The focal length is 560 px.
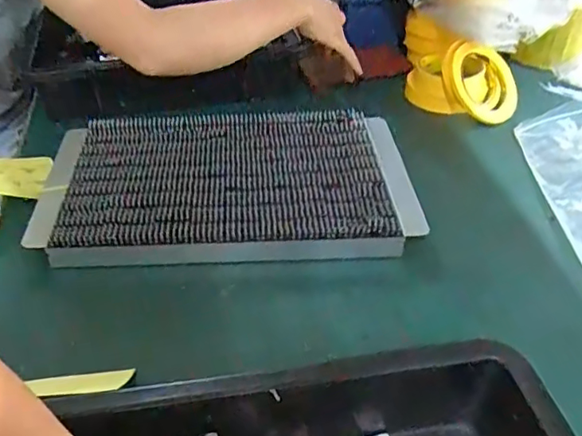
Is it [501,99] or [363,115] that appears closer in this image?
[363,115]

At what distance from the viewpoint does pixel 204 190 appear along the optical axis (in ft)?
1.853

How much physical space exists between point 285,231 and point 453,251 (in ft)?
0.528

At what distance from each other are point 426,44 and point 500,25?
0.134 metres

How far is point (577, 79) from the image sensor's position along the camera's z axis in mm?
840

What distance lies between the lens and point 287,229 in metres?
0.524

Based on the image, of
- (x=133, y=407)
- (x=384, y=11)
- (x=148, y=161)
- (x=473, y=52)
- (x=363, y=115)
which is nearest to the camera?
(x=133, y=407)

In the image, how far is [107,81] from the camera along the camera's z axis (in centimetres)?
76.9

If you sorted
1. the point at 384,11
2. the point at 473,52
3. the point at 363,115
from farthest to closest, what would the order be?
1. the point at 384,11
2. the point at 473,52
3. the point at 363,115

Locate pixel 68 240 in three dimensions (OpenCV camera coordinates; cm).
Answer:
(-20.6, 2.1, 49.8)

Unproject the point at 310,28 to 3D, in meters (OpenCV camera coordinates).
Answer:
(0.023, -0.246, 0.751)

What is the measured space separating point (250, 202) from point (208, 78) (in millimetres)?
270

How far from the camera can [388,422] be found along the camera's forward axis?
0.385 m

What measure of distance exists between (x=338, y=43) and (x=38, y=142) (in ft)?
1.694

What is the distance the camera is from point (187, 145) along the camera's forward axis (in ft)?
2.069

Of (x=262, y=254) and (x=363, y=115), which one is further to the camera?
(x=363, y=115)

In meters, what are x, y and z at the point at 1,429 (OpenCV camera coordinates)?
(-0.134, 0.098, 0.242)

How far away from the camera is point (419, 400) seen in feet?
1.269

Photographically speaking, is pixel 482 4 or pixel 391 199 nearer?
pixel 391 199

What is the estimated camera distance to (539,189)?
63.7 cm

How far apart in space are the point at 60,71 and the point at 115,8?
0.156 m

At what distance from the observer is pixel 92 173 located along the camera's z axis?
0.579 m

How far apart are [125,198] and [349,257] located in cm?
22.6
